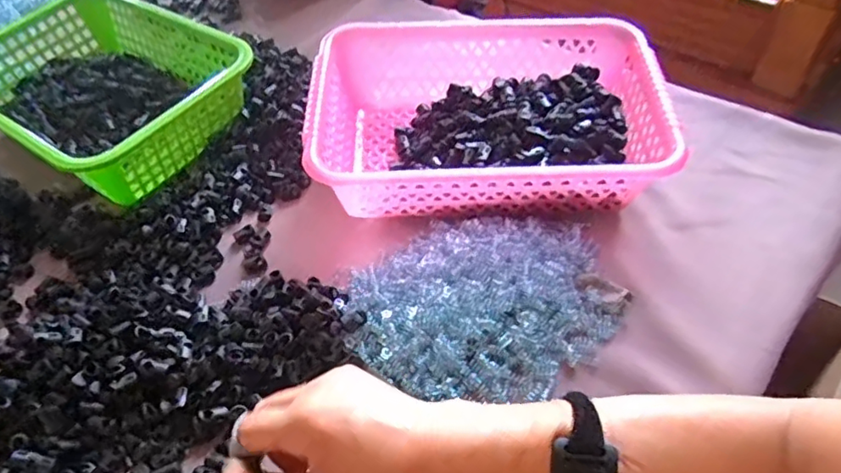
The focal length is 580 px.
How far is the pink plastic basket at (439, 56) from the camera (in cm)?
53.8
